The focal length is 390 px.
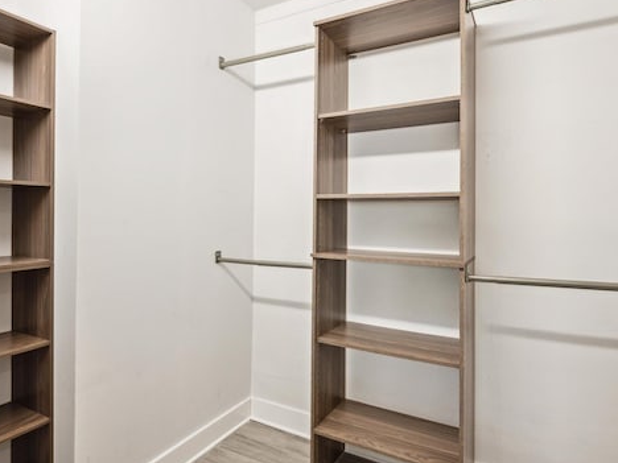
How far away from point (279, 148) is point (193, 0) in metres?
0.94

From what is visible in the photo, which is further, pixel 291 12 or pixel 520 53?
pixel 291 12

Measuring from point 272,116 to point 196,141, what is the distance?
0.59 m

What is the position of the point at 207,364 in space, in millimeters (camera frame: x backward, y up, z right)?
(-2264, -764, -582)

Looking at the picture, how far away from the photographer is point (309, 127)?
93.2 inches

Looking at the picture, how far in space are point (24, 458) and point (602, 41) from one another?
3.03m

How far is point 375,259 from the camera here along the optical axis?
1.74m

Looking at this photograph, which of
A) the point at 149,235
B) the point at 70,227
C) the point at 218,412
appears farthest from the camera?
the point at 218,412

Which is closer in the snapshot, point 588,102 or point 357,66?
point 588,102

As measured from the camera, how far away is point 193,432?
217 centimetres

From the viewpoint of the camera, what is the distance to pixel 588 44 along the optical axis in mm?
1694

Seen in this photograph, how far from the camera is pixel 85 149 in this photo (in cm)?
160

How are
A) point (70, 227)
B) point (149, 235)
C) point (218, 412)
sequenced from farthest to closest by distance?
point (218, 412) → point (149, 235) → point (70, 227)

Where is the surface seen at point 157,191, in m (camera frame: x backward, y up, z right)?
(-1.93, 0.20, -0.75)

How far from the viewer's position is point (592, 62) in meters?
1.69

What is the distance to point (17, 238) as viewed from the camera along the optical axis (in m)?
1.65

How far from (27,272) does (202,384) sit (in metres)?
1.08

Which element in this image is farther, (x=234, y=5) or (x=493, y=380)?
(x=234, y=5)

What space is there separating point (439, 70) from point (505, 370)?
1508mm

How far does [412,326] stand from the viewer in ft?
6.75

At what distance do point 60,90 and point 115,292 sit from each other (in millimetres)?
893

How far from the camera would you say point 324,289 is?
199 cm

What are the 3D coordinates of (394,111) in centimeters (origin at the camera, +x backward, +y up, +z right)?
(-175, 54, 38)
